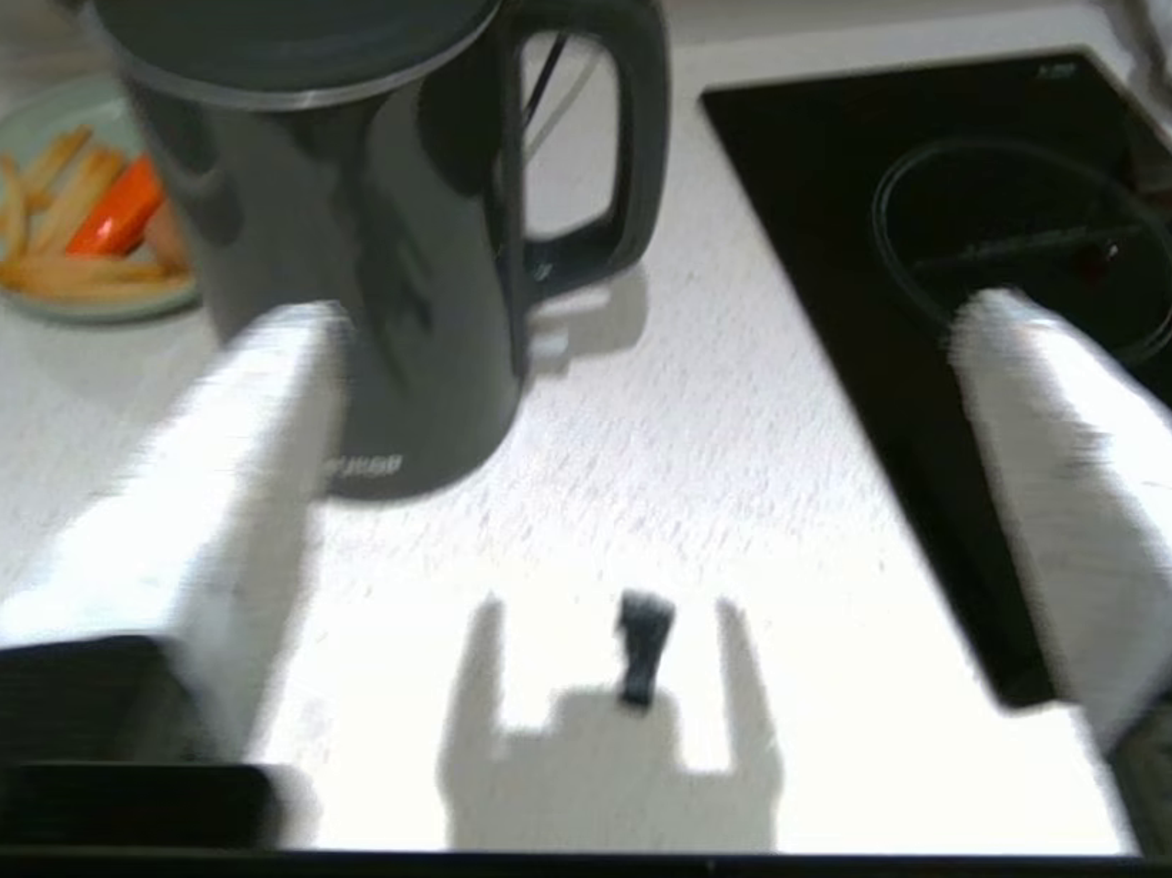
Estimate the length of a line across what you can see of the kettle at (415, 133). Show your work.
Actual span ~ 17.8 cm
Edge pixels: (189, 242), (663, 14)
Span in pixels = sqrt((663 - 189)**2 + (242 - 14)**2) = 526 px
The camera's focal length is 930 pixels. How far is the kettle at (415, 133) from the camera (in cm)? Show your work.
Depth = focal length * actual span / span in pixels = 930 * 17.8 / 526 = 31.5 cm
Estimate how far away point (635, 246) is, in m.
0.391
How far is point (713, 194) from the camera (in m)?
0.580
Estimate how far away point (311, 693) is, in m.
0.396
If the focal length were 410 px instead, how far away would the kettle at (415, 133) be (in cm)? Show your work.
Depth = focal length * actual span / span in pixels = 410 * 17.8 / 526 = 13.9 cm
